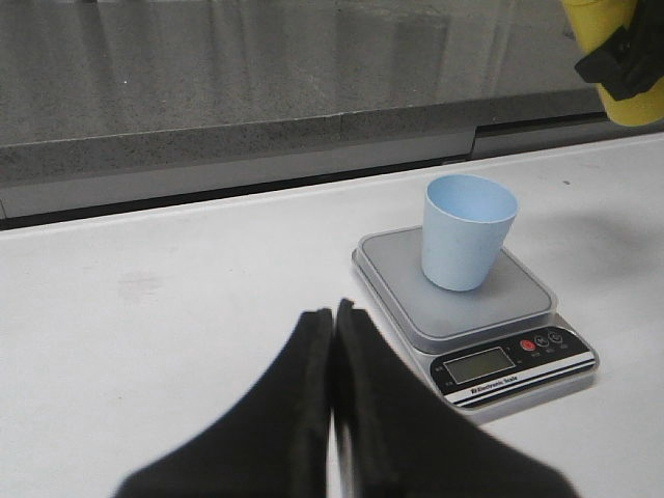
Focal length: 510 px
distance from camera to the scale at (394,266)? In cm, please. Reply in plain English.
It's about 47 cm away.
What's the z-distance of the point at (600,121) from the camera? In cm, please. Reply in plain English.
The point at (600,121) sits about 81 cm away.
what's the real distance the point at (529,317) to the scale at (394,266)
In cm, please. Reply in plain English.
They're about 12 cm apart.
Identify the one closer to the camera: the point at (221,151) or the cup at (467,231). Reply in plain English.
Going with the cup at (467,231).
